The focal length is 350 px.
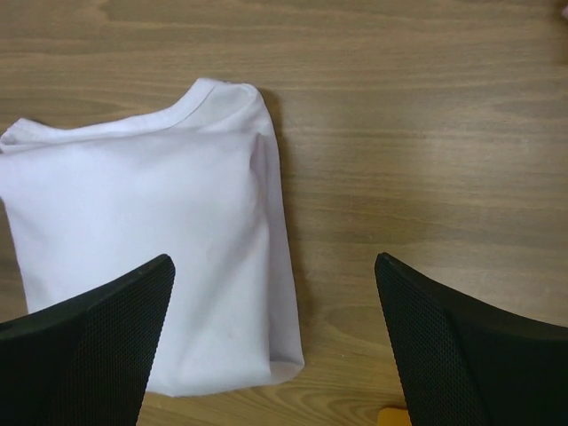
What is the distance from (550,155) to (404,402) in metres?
0.18

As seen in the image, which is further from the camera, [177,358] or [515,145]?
[177,358]

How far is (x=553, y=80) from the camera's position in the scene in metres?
0.18

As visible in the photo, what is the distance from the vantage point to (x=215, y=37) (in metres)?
0.23

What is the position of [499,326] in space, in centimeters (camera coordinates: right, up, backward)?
(4.4, -2.3, -7.2)

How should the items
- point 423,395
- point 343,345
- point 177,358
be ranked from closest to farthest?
point 423,395
point 177,358
point 343,345

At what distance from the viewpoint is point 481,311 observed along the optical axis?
84 millimetres

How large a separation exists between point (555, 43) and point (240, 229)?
7.73 inches

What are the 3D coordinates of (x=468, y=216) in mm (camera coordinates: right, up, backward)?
(109, -1, -208)

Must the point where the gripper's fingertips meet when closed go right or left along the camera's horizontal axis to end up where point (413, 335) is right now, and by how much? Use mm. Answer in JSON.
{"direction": "right", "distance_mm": 44}

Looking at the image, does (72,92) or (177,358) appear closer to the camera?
(177,358)

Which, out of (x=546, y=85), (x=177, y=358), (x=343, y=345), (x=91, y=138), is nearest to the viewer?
(x=546, y=85)

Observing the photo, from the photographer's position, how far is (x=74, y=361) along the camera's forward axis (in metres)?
0.08

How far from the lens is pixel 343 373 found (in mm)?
247

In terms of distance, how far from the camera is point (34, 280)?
10.72 inches

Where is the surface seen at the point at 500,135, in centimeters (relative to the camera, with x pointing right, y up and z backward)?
(12.2, 4.5, -19.6)

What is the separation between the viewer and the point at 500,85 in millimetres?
192

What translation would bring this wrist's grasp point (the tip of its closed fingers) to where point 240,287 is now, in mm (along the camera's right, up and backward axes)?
(-21, -23, -58)

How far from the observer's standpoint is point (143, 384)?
117 mm

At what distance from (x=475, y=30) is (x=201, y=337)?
0.24 meters

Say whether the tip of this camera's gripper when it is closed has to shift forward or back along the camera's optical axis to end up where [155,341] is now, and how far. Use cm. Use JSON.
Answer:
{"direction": "back", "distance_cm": 2.2}

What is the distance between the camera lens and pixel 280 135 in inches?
9.13

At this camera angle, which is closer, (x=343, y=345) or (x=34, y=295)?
(x=343, y=345)

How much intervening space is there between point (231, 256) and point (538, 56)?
7.95 inches

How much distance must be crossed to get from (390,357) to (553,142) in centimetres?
16.3

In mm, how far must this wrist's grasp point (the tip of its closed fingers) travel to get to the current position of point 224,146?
87

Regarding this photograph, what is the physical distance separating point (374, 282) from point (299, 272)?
51 millimetres
